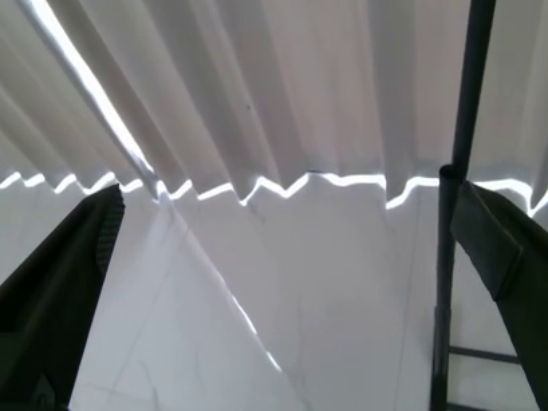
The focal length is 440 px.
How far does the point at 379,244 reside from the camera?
4.524ft

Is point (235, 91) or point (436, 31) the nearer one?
point (436, 31)

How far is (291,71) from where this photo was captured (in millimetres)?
1282

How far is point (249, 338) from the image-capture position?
1.276 metres

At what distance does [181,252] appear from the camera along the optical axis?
1.531 m

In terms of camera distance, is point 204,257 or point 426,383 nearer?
point 426,383

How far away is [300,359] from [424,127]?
0.780m

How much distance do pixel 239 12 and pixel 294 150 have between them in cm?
52.9

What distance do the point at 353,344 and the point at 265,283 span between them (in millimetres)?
333

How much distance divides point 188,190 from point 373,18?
962 millimetres

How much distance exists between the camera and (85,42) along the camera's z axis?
1.251 meters

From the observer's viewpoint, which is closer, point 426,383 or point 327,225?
point 426,383

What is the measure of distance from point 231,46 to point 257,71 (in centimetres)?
11.4

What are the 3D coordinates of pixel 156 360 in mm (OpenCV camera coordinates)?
(-357, 472, 1292)

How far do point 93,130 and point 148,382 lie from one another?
0.910 m

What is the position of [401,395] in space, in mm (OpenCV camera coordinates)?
(317, 476, 1088)

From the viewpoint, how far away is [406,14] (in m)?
1.058

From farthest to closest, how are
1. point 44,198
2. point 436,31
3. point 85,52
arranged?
point 44,198, point 85,52, point 436,31

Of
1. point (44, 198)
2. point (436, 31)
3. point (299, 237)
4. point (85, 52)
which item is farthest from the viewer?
point (44, 198)

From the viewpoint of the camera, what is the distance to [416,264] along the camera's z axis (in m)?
1.312

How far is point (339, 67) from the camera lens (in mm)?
1232

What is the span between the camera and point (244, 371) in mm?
1213

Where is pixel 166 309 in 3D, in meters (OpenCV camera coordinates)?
(-0.350, 0.342, 1.397)
